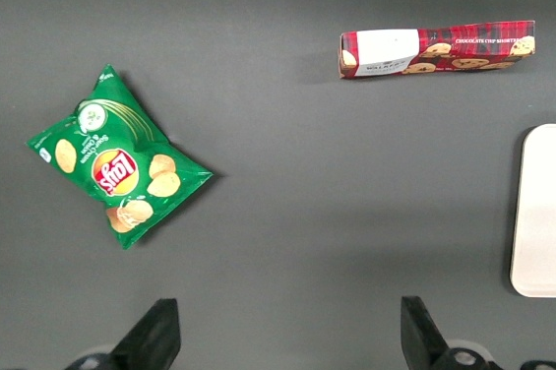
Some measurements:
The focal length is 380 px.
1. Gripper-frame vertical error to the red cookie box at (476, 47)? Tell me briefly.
The gripper should go 6.2 inches up.
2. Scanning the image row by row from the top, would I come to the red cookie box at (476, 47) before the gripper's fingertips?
Yes.
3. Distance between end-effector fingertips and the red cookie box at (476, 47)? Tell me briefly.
I'd put it at 16.4 inches.
